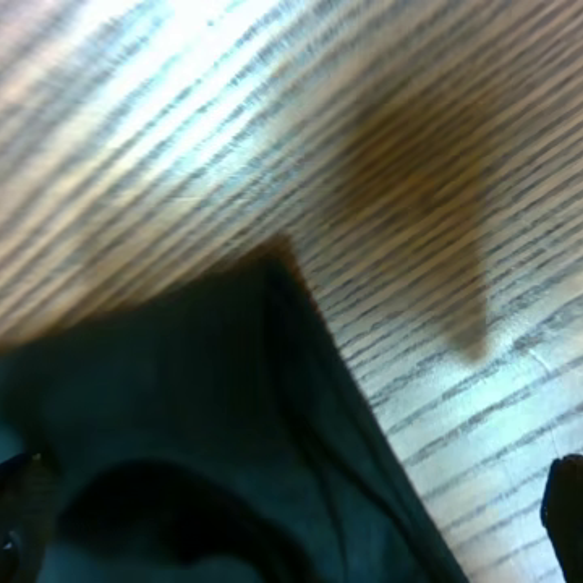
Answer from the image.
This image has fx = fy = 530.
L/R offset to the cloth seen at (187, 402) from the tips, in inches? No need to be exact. 1 in left
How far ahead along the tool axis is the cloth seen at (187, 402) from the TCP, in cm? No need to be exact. 3 cm
